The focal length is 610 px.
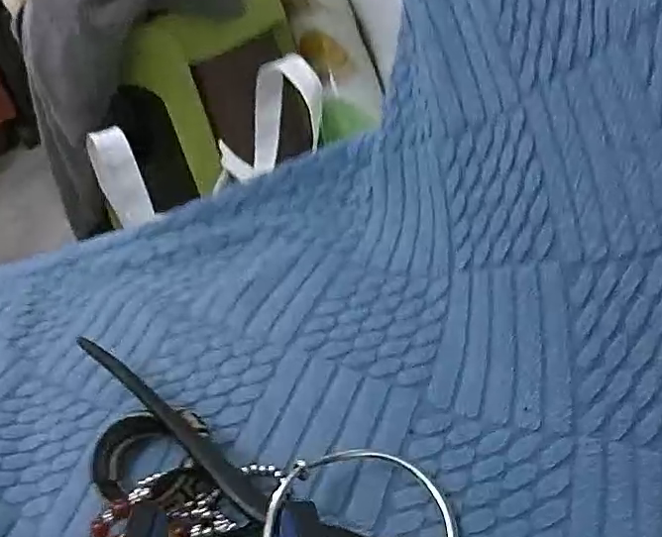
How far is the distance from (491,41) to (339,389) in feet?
0.498

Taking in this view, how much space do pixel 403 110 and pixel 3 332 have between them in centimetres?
23.9

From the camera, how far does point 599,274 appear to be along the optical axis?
0.188m

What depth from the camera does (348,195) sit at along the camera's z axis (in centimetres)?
33.3

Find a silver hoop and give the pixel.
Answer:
(406, 494)

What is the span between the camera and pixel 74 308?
297mm

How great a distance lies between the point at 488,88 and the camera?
233 millimetres

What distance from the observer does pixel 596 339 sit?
18.8 centimetres

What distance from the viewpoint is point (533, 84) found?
0.205 metres

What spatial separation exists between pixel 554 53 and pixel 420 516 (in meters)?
0.163

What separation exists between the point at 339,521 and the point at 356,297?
0.365ft

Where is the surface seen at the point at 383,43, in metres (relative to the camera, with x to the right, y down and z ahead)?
(0.072, -0.280, 0.719)

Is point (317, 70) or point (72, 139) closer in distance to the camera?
point (72, 139)

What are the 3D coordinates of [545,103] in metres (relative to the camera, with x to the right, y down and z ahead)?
(0.077, -0.060, 0.202)

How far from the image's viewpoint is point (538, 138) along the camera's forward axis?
0.209 m

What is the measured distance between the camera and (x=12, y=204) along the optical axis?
1.324 m

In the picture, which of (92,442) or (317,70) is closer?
(92,442)

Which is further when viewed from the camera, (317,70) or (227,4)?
(317,70)
